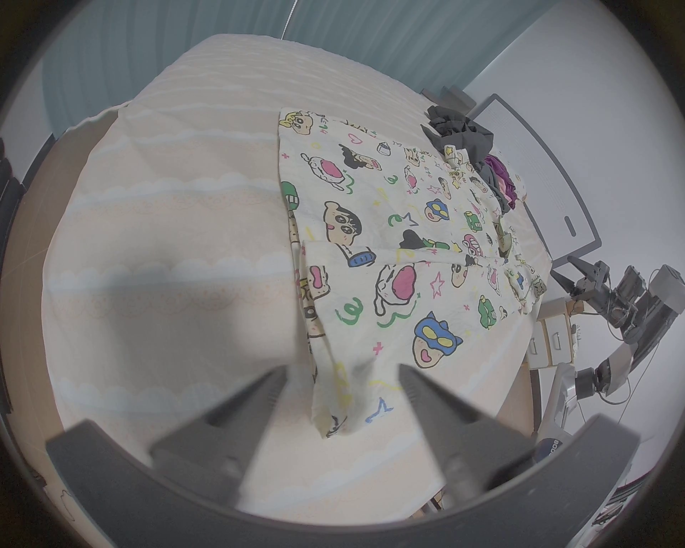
What's the depth of the spot at pixel (363, 264) in this frame? I need it in cm. Answer in a sentence.

The image puts the spot at pixel (363, 264) at a depth of 12.5 centimetres.

Would you say the spot at pixel (438, 222) is behind the spot at pixel (196, 287), depth-wise, from the camera's view? Return a boolean.

true

I'd like to know the distance between the spot at pixel (438, 222) and the spot at pixel (221, 126). I need it in cm. Answer in a sentence.

distance from the spot at pixel (438, 222) to the spot at pixel (221, 126) is roughly 29.4 centimetres

Give the range difference of the spot at pixel (293, 201) relative to the spot at pixel (216, 297). I need it in cm. Answer in a sentence.

The depth offset of the spot at pixel (293, 201) relative to the spot at pixel (216, 297) is 4.4 centimetres.

What's the as-the-crow-flies distance from the spot at pixel (196, 287) to the spot at pixel (216, 297)? I need it in cm. Answer in a sentence.

The distance of the spot at pixel (196, 287) from the spot at pixel (216, 297) is about 1.5 centimetres.

Give the depth of the spot at pixel (221, 126) relative to the camera. I need it in cm. Answer in a sentence.

In camera coordinates, the spot at pixel (221, 126) has a depth of 14.8 centimetres.

From the camera's point of view, is the spot at pixel (402, 276) more than 6 centimetres away? Return a boolean.

true

Estimate the real-world distance between the spot at pixel (293, 201) and the spot at pixel (363, 264). I need it in cm. Answer in a sentence.

The real-world distance between the spot at pixel (293, 201) and the spot at pixel (363, 264) is approximately 8.0 centimetres.

